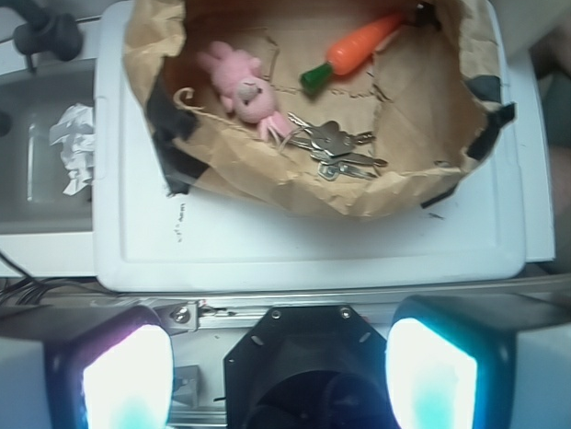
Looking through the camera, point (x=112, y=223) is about 283 mm away.
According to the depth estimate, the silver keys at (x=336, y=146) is 288 mm from the camera.
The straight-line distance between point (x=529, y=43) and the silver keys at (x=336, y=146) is 206 mm.
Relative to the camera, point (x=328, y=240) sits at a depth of 286 mm.
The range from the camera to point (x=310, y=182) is 162 mm.
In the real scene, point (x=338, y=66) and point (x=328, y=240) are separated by 159 mm, point to point.
